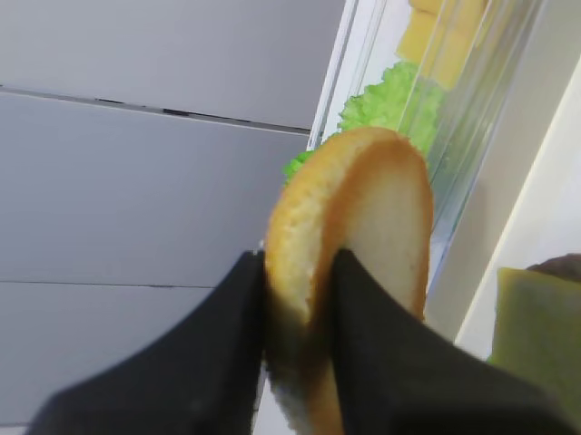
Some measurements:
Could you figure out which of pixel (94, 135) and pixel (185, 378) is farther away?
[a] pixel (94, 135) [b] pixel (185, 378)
a
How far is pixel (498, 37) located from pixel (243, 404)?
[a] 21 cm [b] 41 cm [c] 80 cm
a
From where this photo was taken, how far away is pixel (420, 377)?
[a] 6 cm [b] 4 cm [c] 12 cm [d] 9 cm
a
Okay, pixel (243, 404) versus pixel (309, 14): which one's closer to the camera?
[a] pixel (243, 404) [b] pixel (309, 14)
a
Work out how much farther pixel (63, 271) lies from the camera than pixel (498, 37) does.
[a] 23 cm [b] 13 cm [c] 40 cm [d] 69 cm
d
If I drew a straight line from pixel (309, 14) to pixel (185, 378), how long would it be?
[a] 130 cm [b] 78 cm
b
